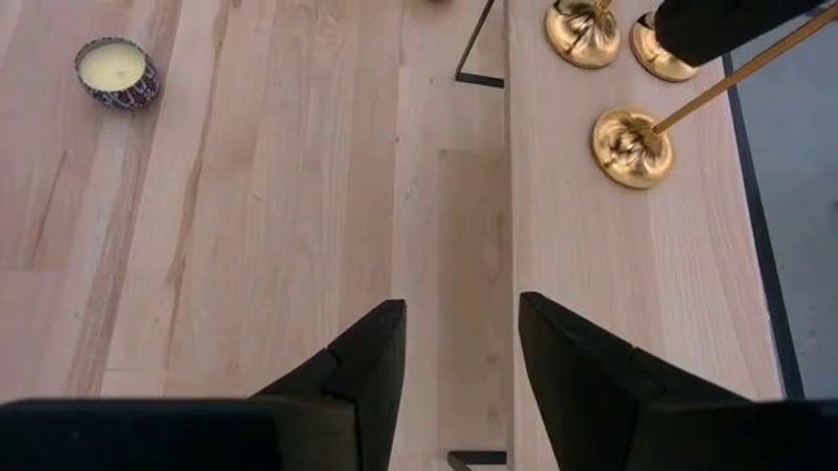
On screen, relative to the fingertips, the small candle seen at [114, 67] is higher.
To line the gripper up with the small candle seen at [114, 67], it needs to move 297 mm to the left.
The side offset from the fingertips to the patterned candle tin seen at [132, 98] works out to 282 mm to the left.
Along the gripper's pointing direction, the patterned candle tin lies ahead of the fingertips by 318 mm.
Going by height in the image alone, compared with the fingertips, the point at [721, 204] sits higher.
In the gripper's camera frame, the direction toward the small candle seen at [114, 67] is up.
